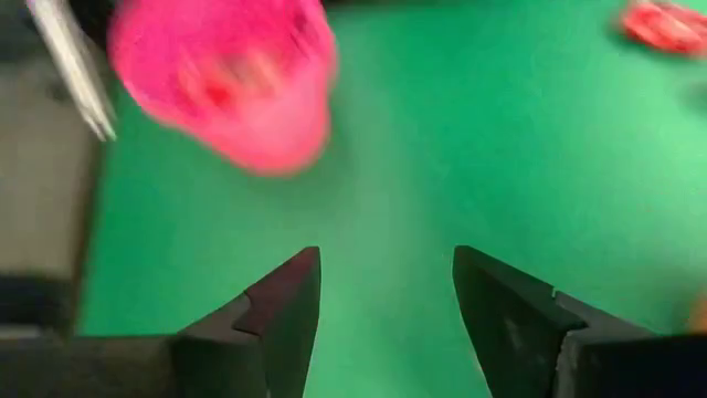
1. Toward which side of the frame must the red candy located at x=661, y=23 be moved to get to the pink bucket located at x=178, y=38? Say left or right.
left
2. I need the gripper to get closer to the pink bucket located at x=178, y=38. In the image, should it go down or up?
up
